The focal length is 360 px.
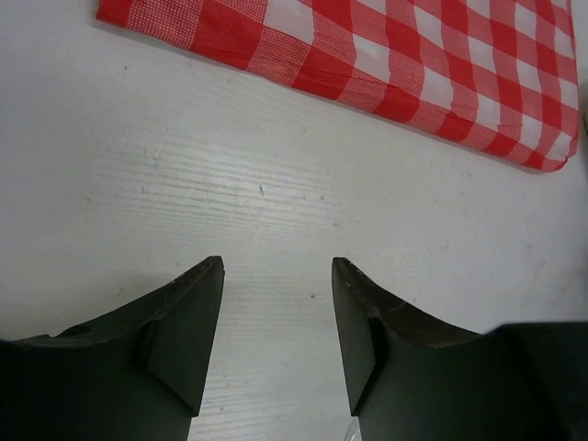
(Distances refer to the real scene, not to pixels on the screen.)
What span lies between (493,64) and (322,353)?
0.952 ft

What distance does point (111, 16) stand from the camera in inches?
6.68

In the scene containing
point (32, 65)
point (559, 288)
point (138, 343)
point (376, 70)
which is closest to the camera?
point (138, 343)

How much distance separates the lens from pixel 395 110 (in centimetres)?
25.8

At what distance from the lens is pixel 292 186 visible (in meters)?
0.223

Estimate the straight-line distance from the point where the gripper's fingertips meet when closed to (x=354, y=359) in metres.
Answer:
0.055

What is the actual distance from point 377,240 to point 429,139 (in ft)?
0.332

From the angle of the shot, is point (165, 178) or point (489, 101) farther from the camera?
point (489, 101)

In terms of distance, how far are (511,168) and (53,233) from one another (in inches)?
14.91

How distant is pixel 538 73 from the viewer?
349 millimetres

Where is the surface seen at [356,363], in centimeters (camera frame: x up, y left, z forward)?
(-4.0, -1.7, 10.3)

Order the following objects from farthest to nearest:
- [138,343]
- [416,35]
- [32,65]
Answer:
[416,35] > [32,65] > [138,343]

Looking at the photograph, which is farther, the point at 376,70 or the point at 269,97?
the point at 376,70

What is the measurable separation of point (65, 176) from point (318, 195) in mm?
139

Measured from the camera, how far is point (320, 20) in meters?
0.217

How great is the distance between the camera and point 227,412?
0.638ft

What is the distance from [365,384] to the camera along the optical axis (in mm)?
90

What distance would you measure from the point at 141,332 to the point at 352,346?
0.202 feet

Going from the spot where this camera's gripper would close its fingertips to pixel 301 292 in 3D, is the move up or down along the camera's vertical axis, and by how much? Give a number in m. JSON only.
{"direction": "down", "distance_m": 0.025}

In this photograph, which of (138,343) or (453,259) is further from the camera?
(453,259)

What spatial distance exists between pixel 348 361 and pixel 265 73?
17.0 centimetres

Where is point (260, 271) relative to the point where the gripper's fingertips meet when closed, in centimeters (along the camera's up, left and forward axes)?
(-1.0, 1.5, 6.0)

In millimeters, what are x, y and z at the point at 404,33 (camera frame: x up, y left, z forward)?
(141, -79, 261)

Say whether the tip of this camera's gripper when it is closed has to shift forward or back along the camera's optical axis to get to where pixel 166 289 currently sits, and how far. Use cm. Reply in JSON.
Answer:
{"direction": "back", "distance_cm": 4.5}

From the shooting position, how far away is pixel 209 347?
126mm

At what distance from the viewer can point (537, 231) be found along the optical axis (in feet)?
1.221

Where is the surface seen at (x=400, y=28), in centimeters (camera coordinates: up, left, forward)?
(14.3, -7.5, 25.9)
